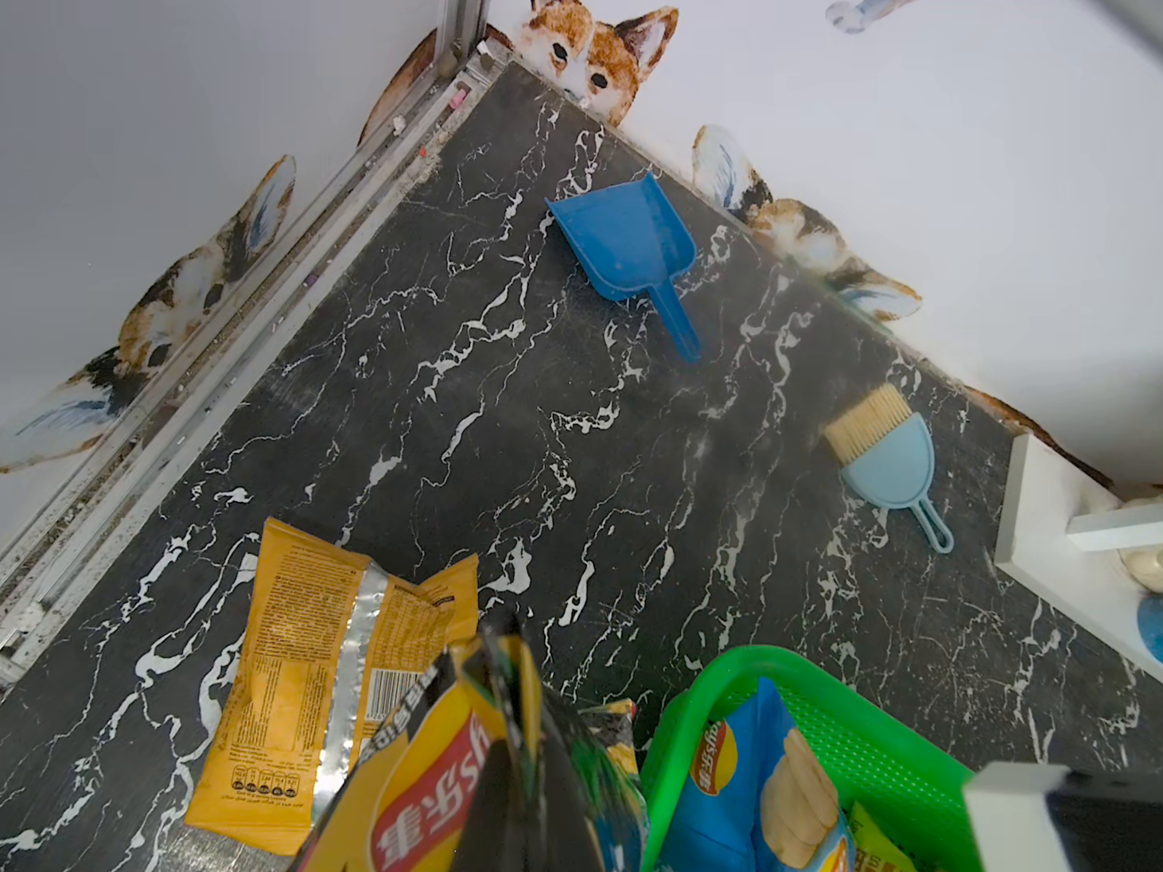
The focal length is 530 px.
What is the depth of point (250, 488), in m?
0.379
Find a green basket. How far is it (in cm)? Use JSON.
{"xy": [888, 770], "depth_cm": 37.1}
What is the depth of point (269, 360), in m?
0.408
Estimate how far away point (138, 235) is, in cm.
30.2
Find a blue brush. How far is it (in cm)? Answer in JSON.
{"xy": [882, 442], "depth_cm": 52.6}
